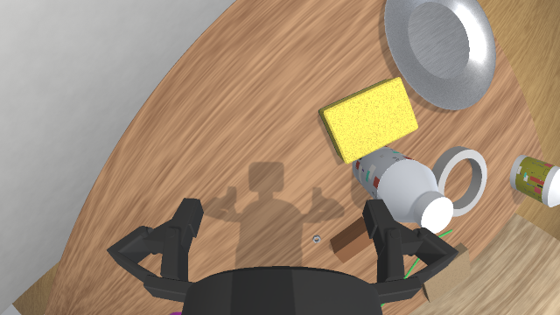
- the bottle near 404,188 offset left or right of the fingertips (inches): right 3.8
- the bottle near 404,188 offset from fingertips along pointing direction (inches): 1.9
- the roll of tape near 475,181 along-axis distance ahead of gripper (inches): 5.3
